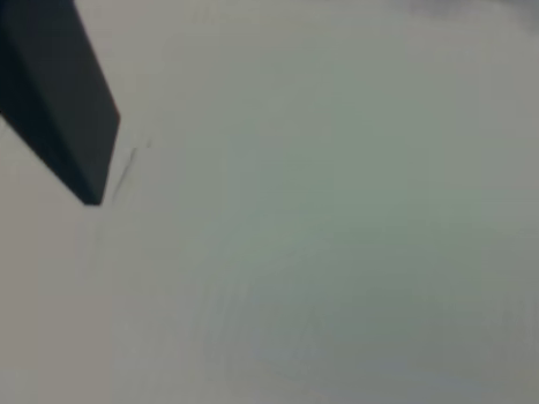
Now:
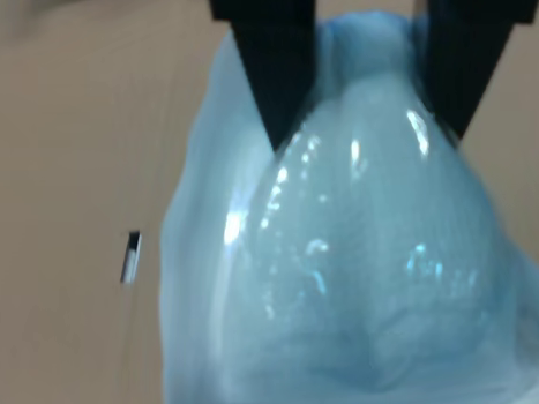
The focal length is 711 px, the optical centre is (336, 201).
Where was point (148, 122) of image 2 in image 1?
out of view
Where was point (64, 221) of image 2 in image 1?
out of view
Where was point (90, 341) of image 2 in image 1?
out of view
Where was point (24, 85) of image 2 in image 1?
out of view
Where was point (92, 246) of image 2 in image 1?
out of view
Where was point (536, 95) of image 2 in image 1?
[241, 141]
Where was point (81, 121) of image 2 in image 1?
out of view
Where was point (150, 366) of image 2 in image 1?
out of view
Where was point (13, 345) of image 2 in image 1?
out of view
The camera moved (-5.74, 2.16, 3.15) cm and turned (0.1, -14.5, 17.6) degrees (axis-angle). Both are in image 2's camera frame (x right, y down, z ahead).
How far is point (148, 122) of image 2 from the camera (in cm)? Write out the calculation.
Match in image 1: out of view, so can't triangulate
Depth ≈ 40.5 cm
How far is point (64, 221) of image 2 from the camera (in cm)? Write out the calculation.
Match in image 1: out of view, so can't triangulate
Depth ≈ 39.1 cm
